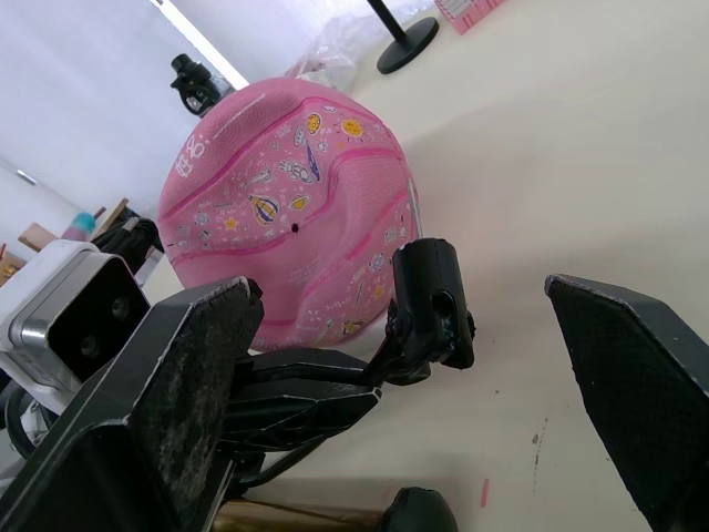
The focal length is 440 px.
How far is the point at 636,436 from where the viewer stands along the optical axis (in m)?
0.071

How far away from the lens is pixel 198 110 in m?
0.777

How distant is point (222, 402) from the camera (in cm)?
8.0

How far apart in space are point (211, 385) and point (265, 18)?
2.862 ft

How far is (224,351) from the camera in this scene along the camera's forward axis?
0.082m

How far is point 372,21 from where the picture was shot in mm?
679

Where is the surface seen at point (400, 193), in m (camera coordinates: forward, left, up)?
(0.235, -0.024, 0.038)

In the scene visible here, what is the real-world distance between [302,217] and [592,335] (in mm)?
213

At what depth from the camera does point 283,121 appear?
0.263 metres

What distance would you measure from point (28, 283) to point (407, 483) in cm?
17.7

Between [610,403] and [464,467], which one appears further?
[464,467]

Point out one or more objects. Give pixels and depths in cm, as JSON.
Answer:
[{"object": "fitting", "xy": [431, 304], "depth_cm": 10.1}]

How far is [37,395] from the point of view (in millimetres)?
154

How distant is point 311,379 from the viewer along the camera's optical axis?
150mm

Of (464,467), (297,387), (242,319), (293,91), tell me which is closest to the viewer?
(242,319)

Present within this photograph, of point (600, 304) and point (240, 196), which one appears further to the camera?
point (240, 196)

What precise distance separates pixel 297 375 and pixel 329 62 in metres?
0.561

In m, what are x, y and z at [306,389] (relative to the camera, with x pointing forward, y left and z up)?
(0.145, 0.016, -0.042)
